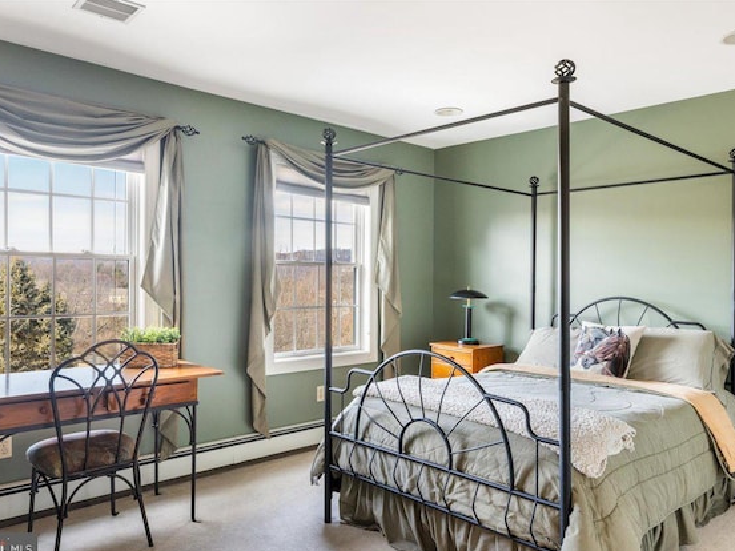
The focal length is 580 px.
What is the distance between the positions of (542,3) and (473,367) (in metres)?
2.75

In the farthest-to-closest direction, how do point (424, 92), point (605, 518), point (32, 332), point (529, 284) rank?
point (529, 284)
point (424, 92)
point (32, 332)
point (605, 518)

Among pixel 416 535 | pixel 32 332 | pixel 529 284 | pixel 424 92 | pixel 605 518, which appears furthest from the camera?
pixel 529 284

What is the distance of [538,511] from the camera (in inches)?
85.0

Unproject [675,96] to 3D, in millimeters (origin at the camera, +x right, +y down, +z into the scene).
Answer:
(2021, -1174, 3776)

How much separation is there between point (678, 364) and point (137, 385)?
9.75ft

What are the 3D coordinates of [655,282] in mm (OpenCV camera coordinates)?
(1970, 50, 3929)

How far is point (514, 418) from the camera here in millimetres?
2404

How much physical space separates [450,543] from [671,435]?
1135 millimetres

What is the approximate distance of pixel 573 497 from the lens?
6.82 ft

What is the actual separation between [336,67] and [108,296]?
1.94 metres

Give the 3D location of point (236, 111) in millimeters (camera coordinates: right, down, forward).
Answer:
(-903, -1133, 3990)

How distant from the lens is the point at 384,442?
2796 mm

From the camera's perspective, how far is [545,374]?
3.60 m

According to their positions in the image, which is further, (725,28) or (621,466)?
(725,28)

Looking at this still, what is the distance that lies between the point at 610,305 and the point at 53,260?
3656 millimetres

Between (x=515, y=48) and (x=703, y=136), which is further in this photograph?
(x=703, y=136)

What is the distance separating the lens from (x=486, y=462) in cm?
237

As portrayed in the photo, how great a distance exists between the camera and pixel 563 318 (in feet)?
6.63

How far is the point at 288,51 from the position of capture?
3169mm

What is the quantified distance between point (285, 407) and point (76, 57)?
264 centimetres

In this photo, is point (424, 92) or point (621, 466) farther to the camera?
point (424, 92)

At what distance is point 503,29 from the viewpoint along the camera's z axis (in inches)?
112
